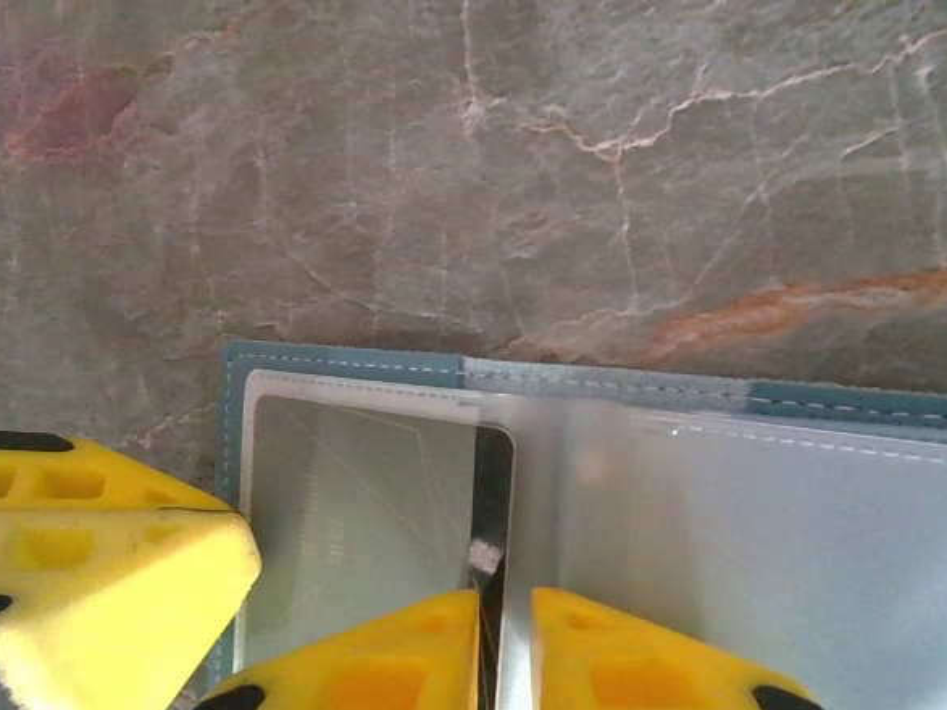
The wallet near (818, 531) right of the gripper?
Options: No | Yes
Yes
